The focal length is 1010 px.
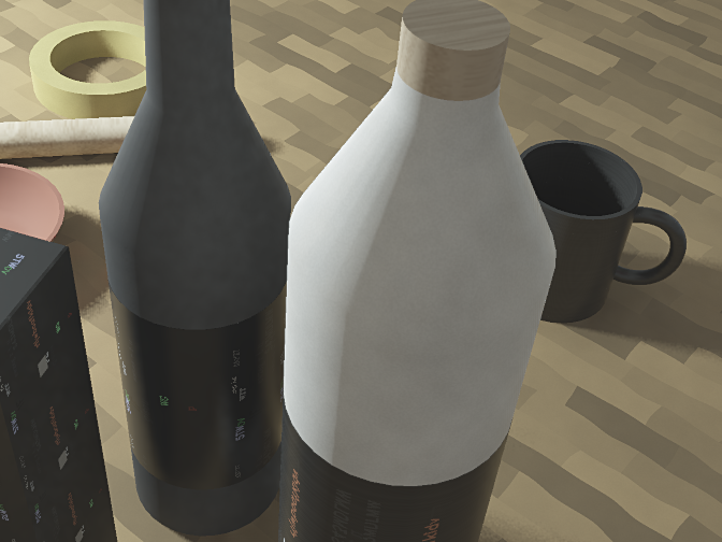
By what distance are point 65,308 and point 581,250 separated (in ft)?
1.072

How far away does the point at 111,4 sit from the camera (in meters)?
0.877

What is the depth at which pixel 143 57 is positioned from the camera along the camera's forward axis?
806 mm

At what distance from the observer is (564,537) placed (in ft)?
1.706

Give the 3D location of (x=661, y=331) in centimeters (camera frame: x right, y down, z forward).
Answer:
(19.1, 3.9, 63.5)

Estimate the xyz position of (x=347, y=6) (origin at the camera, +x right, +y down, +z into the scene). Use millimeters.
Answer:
(-12, -238, 908)

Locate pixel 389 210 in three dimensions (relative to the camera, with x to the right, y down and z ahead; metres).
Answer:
(0.008, -0.018, 0.291)

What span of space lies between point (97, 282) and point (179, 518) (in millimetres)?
191

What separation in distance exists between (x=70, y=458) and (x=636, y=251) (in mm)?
427

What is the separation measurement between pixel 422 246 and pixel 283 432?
0.424 ft

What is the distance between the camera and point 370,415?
32.8cm

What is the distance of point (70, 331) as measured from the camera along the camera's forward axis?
379 mm

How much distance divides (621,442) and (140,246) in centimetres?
31.6

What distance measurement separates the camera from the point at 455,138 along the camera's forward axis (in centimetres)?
28.3

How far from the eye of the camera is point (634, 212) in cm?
59.3

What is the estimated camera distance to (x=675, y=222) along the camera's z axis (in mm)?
602

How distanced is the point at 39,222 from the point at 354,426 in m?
0.386

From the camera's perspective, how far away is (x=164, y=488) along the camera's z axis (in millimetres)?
485
